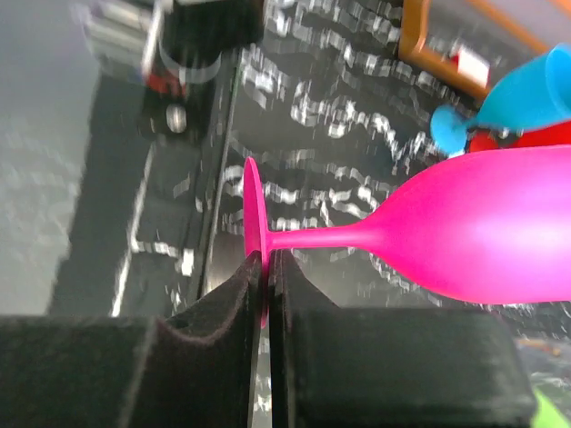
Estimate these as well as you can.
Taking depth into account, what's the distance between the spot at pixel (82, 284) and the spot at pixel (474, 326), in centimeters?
approximately 35.5 cm
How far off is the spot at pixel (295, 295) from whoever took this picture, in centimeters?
approximately 9.2 cm
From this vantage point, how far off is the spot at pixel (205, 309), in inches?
approximately 3.3 in
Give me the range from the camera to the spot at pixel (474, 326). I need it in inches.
approximately 1.3 in
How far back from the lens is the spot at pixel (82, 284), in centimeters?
approximately 32.1 cm
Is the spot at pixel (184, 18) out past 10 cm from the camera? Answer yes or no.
yes
